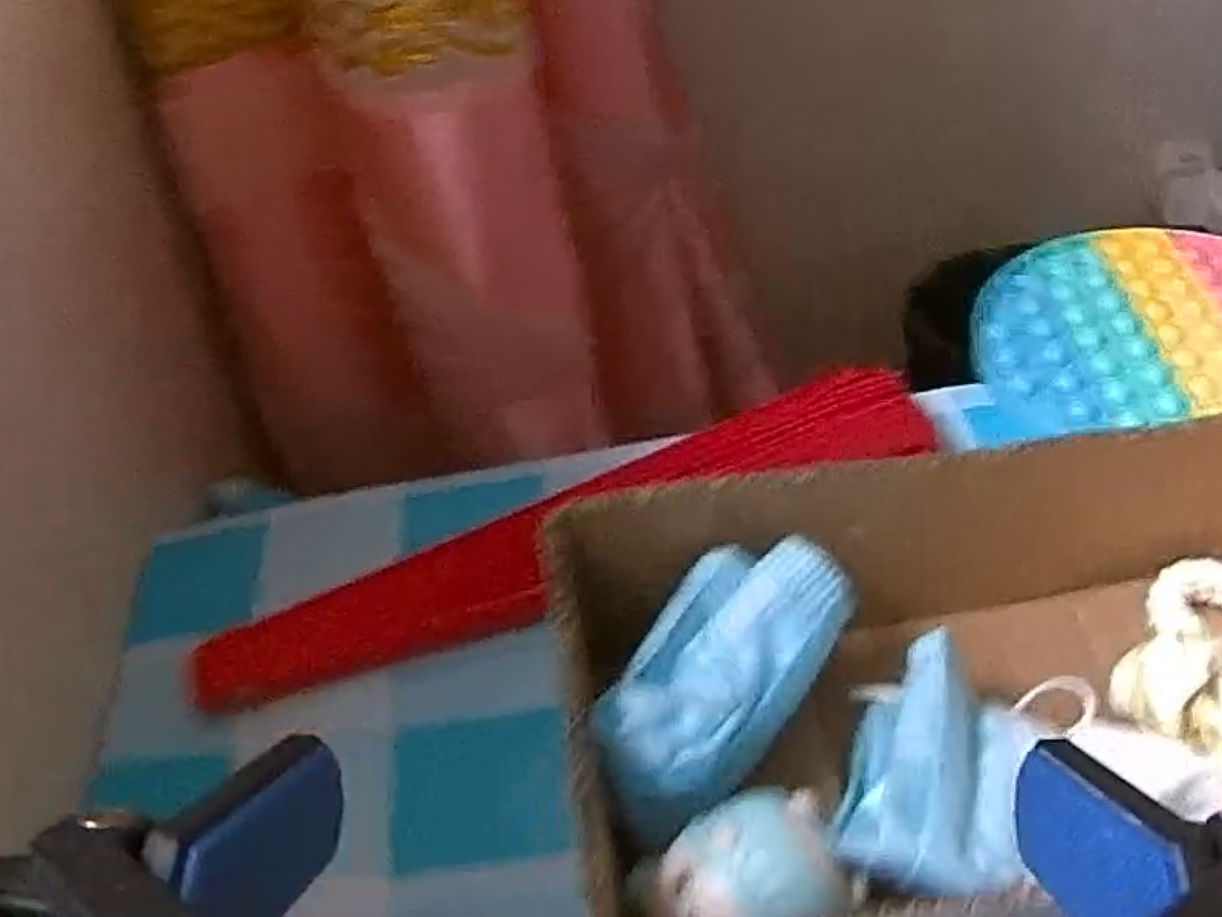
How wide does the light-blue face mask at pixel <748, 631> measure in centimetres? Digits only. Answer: 4.3
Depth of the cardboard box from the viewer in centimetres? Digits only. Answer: 34.2
